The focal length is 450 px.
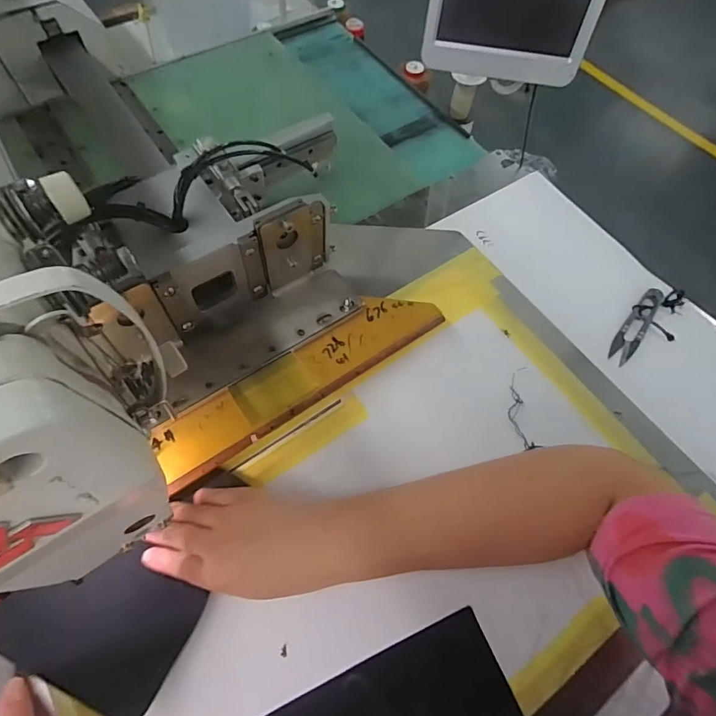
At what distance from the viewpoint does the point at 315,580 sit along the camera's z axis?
0.319m

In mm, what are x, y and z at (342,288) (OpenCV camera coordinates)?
(-14, -65, 425)

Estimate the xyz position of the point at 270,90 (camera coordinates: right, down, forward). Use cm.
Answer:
(-11.8, -36.3, 61.5)

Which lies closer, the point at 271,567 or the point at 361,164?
the point at 271,567

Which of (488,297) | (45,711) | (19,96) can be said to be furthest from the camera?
(19,96)

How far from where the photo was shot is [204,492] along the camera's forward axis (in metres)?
0.351

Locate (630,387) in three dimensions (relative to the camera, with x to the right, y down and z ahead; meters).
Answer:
(0.261, 0.028, 0.440)

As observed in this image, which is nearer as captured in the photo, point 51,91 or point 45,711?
point 45,711

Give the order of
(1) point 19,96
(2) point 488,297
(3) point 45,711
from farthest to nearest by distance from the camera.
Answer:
(1) point 19,96
(2) point 488,297
(3) point 45,711

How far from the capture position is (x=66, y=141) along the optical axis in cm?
53.7

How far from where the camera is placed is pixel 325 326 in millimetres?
412

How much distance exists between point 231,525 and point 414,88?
24.37 inches

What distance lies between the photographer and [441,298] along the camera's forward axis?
477mm

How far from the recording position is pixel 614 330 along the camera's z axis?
466 mm

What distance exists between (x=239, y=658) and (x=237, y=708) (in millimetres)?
28

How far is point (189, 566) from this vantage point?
0.311m

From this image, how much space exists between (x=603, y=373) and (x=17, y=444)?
0.458 m

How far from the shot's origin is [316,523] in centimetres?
32.6

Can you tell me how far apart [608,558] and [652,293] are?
0.304 m

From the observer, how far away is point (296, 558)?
0.318m

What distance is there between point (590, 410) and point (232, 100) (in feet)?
1.887

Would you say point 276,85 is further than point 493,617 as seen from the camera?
Yes

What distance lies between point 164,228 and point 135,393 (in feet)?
0.572
